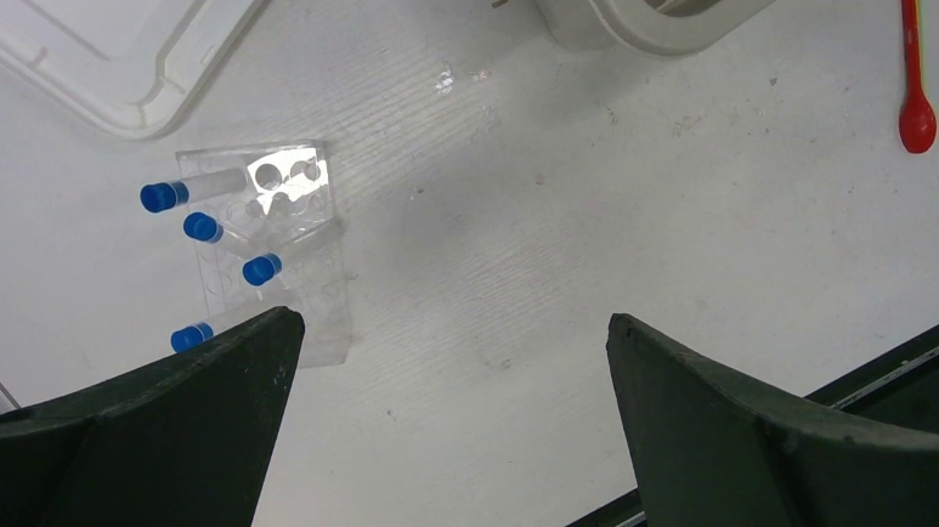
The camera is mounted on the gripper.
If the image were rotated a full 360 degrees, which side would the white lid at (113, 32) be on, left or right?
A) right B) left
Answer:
B) left
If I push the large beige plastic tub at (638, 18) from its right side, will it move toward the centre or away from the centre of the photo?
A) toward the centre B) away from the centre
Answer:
A) toward the centre
